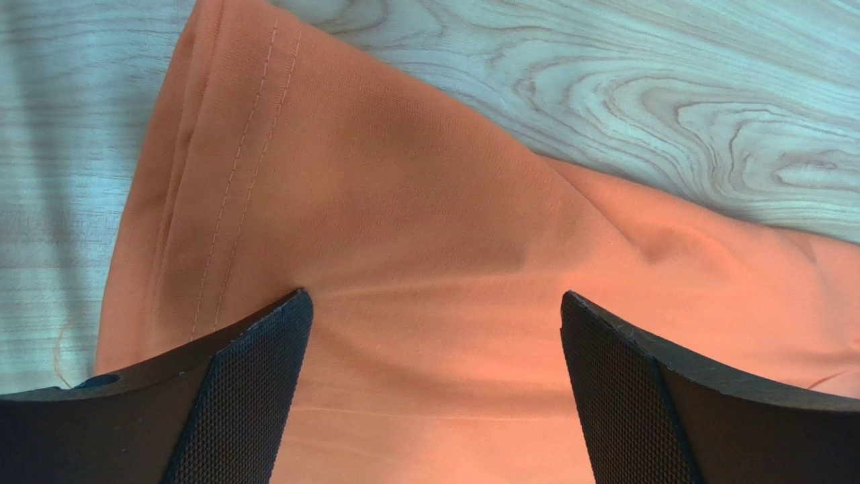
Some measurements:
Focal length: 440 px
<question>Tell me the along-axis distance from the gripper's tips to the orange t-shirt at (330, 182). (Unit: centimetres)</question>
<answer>For the fingertips to be even with the orange t-shirt at (330, 182), the arm must advance 2 cm.</answer>
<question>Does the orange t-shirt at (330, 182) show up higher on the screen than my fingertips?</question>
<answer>Yes.</answer>
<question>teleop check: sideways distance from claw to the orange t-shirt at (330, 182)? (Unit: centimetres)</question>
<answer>Seen from the wrist camera, the orange t-shirt at (330, 182) is offset from the fingertips by 3 cm to the left.</answer>
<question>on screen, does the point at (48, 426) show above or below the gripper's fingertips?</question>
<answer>The point at (48, 426) appears below the gripper's fingertips in the image.</answer>
